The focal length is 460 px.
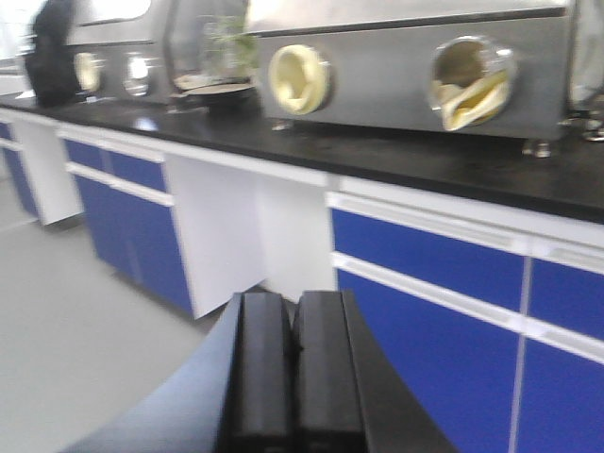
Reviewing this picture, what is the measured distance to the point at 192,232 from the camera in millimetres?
1534

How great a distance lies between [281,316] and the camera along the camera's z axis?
0.11 m

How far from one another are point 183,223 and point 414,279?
85.5 centimetres

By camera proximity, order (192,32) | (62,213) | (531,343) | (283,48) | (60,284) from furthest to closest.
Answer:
(62,213) > (60,284) > (192,32) > (283,48) > (531,343)

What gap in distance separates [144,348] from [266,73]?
106.1 centimetres

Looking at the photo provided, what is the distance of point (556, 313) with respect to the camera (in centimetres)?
71.1

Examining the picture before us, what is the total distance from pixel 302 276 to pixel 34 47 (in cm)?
143.7

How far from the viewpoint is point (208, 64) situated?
1646mm

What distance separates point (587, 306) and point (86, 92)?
197.9cm

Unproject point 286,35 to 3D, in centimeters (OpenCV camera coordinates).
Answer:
(-1.1, -38.6, 106.6)

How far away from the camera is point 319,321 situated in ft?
0.34

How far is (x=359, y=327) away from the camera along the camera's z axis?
0.10 metres

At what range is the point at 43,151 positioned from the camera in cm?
250.4

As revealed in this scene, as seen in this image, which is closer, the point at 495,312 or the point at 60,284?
the point at 495,312

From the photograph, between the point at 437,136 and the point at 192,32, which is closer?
the point at 437,136

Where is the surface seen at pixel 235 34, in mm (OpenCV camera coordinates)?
(-190, -578, 1589)

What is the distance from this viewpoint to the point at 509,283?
74.7 cm

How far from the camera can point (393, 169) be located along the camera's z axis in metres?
0.83

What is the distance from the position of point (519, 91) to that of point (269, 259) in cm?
120.0

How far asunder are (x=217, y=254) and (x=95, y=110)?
75.2 cm

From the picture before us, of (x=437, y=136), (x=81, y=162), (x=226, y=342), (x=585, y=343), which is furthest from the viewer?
(x=81, y=162)

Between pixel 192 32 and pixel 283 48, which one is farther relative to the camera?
pixel 192 32

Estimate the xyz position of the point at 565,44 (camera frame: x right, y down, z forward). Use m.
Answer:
(0.423, -0.246, 0.724)
